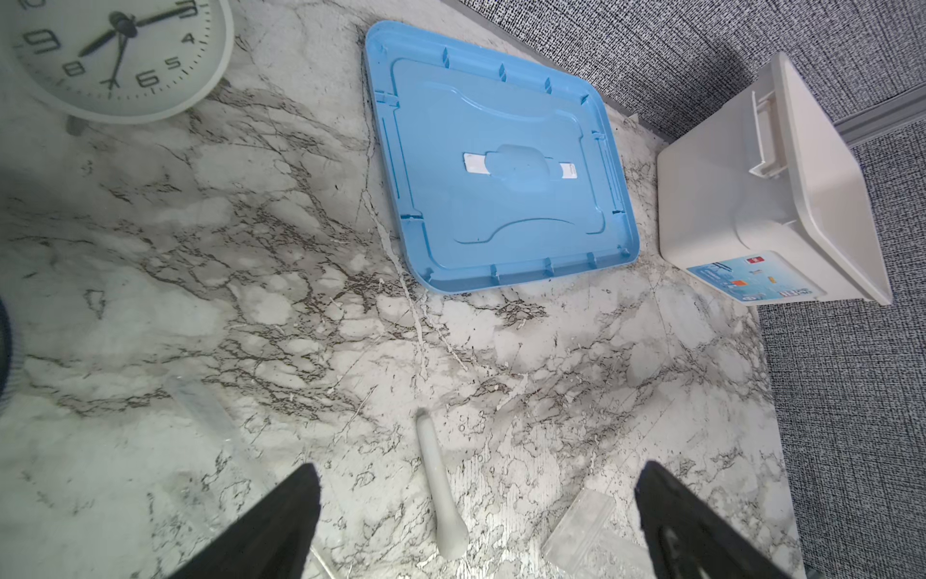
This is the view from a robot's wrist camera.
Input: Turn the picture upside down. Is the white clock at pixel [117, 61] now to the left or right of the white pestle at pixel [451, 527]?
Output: Right
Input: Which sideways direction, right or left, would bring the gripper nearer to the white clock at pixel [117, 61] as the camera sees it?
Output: Left
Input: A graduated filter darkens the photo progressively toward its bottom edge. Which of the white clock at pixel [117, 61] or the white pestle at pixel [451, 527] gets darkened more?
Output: The white pestle
